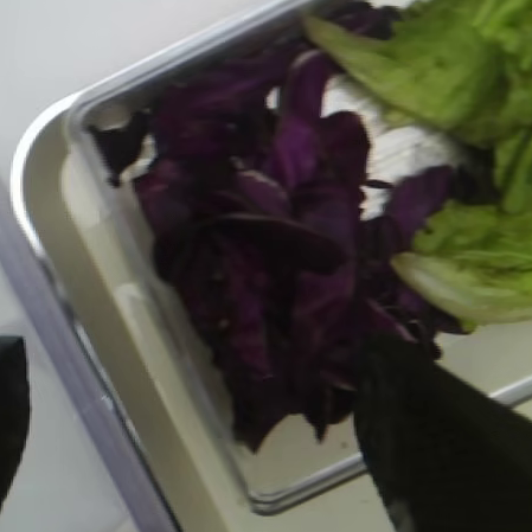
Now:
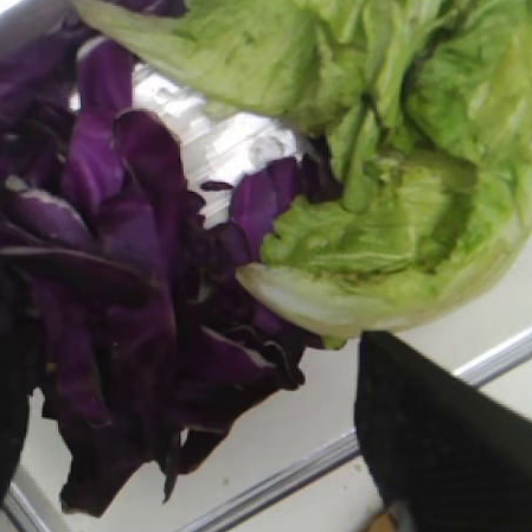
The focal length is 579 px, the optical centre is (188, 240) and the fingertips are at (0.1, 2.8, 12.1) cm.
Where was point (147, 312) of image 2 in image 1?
[333, 279]
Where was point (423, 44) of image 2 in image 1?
out of view
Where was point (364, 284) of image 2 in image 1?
[503, 278]
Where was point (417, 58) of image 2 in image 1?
out of view
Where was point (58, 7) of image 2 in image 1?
[286, 24]
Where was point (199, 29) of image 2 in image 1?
[401, 50]
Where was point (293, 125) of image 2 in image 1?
[461, 137]
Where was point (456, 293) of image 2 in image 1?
out of view
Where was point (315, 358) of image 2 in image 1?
[444, 340]
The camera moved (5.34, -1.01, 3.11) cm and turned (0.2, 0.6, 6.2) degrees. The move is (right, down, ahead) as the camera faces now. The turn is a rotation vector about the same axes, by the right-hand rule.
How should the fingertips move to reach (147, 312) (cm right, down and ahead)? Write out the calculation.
In image 1: (333, 279)
Lens distortion: small
Corrected for the turn = (333, 279) rotated by (-0.2, -0.6, -6.2) degrees = (330, 265)
Shift in x = 330 - 147 = 183 px
Pixels from centre = 330 - 188 = 142 px
Depth = (focal length * move right - pixels from centre * move ahead) / shift = (579 * 5.34 - 142 * 3.11) / 183 = (3091.86 - 441.62) / 183 = 2650.24 / 183 = 14.5 cm
Right of the camera = (x - centre x) * depth / focal length = (147 - 188) * 14.5 / 579 = -1.0 cm
Down from the camera = (y - centre y) * depth / focal length = (312 - 240) * 14.5 / 579 = 1.8 cm
From the fingertips = (right, down, depth) - fingertips = (-1.0, 1.8, 14.5) - (0.1, 2.8, 12.1) = (-1.1, -1.0, 2.4) cm
Is that point where the fingertips would close? no
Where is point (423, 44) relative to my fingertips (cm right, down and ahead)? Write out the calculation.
In image 1: out of view, so can't triangulate
Depth by eye: about 14.5 cm
Right of the camera = (x - centre x) * depth / focal length = (423 - 188) * 14.5 / 579 = 5.9 cm
Down from the camera = (y - centre y) * depth / focal length = (44 - 240) * 14.5 / 579 = -4.9 cm
From the fingertips = (right, down, depth) - fingertips = (5.9, -4.9, 14.5) - (0.1, 2.8, 12.1) = (5.8, -7.7, 2.4) cm
Is that point where the fingertips would close? no
